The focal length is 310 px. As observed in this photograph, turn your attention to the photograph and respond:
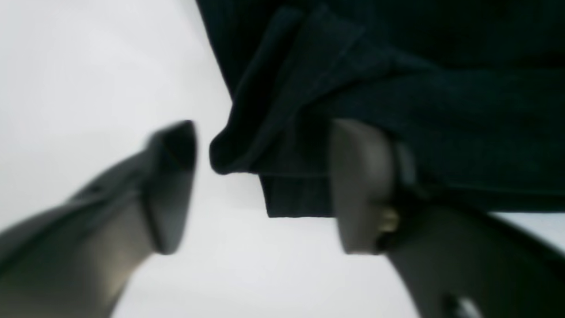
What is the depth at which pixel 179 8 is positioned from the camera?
0.146 meters

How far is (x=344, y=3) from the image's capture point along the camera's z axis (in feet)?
0.399

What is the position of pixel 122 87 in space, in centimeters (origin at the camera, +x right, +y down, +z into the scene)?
(-8.8, -3.9, 16.9)

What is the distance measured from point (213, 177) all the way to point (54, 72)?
0.108 meters

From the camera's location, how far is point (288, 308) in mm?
215

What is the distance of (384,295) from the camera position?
194mm

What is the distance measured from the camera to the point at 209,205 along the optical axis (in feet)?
0.628

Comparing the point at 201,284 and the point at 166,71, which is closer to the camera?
the point at 166,71

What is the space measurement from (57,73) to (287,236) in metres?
0.163

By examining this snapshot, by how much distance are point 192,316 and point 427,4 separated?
9.89 inches

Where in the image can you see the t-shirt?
[416, 65]

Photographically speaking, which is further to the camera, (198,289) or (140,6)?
(198,289)

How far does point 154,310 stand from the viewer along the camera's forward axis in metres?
0.246

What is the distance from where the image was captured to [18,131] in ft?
0.645

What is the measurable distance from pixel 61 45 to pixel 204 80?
0.276ft

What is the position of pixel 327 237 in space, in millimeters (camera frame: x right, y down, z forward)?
(26, 46, 185)

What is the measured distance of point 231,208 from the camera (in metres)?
0.189
